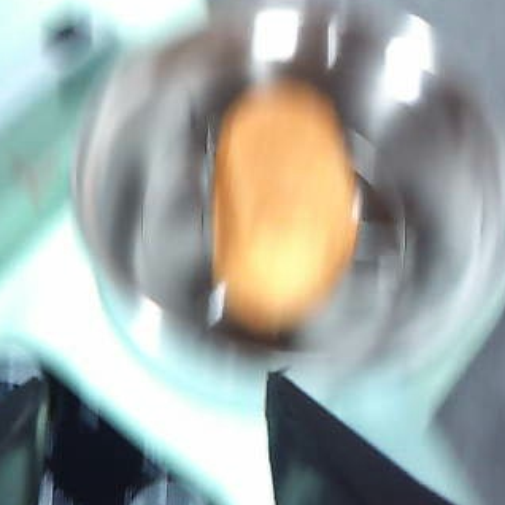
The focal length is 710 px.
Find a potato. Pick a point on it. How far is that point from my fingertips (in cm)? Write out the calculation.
Where the fingertips would meet: at (158, 399), depth ≈ 12.3 cm
Potato: at (280, 204), depth ≈ 25.0 cm
Ahead = object depth - fingertip depth = 25.0 - 12.3 = 12.7 cm
Right of the fingertips ≈ 4.4 cm
Down from the fingertips ≈ -3.8 cm
Distance = √(ahead² + right² + down²) = √(12.7² + 4.4² + (-3.8)²) = 14.0 cm
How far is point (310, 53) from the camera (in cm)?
28.5
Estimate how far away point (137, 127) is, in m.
0.281
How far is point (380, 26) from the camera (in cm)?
27.6
